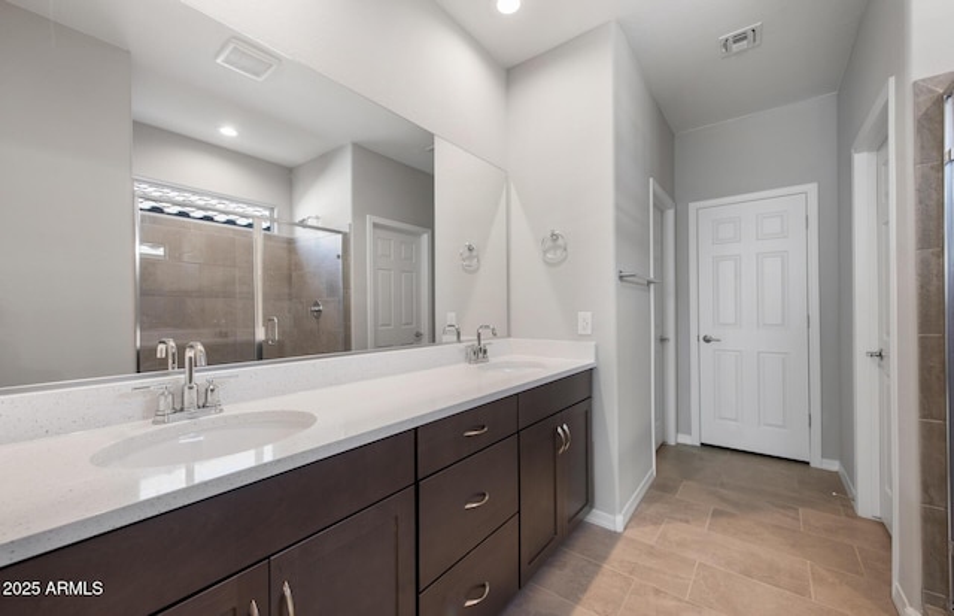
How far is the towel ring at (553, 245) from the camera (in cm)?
235.5
